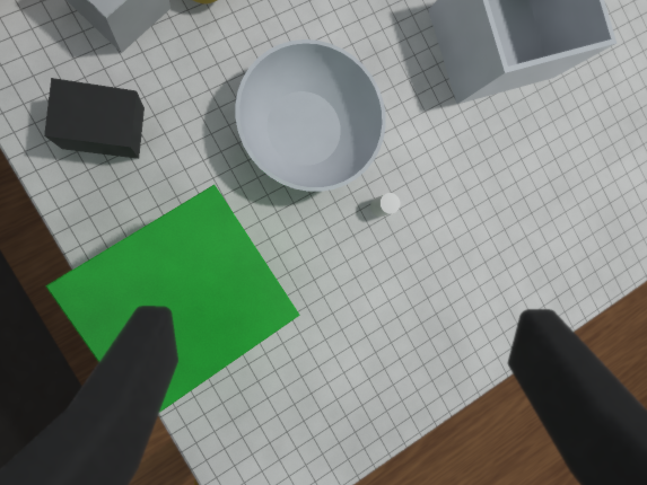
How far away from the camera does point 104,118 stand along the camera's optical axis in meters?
0.31

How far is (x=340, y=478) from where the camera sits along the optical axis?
1.239 feet

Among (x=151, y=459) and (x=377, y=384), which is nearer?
(x=377, y=384)

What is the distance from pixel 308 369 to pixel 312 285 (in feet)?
0.22

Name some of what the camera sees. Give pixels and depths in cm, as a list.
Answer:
- bowl [311,115]: 38.1 cm
- cap [385,204]: 37.1 cm
- bin [523,28]: 43.1 cm
- box [185,279]: 26.6 cm
- block [94,118]: 31.3 cm

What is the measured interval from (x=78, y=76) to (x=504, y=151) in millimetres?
359

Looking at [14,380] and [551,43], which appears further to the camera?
[14,380]

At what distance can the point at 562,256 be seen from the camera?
434 mm

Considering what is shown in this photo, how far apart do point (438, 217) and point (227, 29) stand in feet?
0.77

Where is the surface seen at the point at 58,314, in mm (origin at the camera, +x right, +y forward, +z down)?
(-601, 1036, 163)

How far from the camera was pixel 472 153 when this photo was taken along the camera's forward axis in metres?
0.42

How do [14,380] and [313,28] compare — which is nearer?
[313,28]

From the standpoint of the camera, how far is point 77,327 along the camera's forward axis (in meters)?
0.25

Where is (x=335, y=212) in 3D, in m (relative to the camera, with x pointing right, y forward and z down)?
(0.010, 0.387, -0.025)

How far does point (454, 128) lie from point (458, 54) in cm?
6.0

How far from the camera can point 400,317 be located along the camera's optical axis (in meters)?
0.40

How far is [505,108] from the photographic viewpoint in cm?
42.7

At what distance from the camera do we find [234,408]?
0.36m
